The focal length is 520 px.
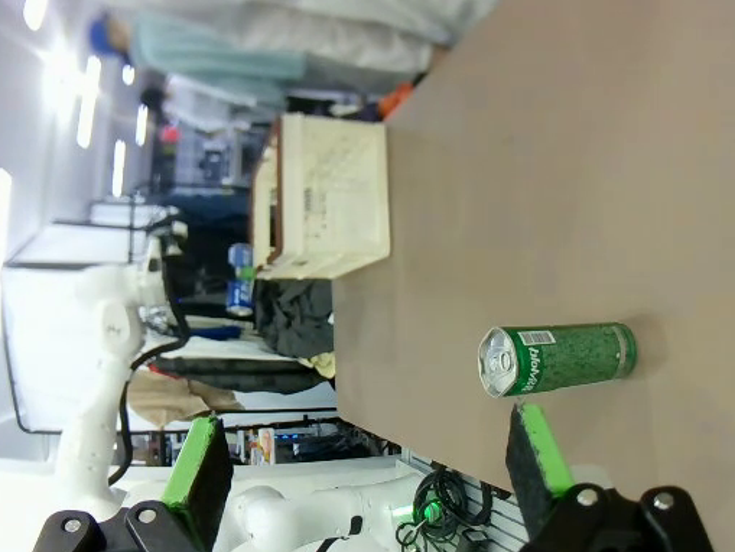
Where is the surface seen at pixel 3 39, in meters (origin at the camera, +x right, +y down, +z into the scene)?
(-2.176, -1.403, 2.394)

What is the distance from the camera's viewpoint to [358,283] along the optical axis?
1107 mm

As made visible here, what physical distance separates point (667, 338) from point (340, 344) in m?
0.92

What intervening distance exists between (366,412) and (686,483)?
761mm

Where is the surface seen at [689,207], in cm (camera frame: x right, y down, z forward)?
(24.3, -5.0, 34.4)

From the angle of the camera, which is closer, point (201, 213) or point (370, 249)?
point (370, 249)

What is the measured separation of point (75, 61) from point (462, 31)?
3.44 metres

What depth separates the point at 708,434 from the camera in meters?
0.32

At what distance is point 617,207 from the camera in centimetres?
42.0

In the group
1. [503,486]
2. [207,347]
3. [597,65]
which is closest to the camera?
[597,65]

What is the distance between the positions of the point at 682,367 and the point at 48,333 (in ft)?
7.85

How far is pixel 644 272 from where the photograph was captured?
39.0 cm

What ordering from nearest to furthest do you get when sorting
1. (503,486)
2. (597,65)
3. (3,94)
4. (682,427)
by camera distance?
(682,427) → (597,65) → (503,486) → (3,94)

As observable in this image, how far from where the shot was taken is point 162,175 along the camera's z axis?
3.17m

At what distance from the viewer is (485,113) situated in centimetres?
62.4

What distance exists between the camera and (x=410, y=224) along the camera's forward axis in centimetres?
83.9

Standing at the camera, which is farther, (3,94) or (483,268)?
(3,94)

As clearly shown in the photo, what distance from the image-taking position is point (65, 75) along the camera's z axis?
3.05m

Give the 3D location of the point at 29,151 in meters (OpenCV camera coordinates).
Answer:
(-2.109, -0.770, 2.755)

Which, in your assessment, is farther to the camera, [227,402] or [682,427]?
[227,402]

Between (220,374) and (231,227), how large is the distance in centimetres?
61.6

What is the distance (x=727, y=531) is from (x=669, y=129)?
309 millimetres

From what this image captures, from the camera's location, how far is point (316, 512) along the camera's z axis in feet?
3.08
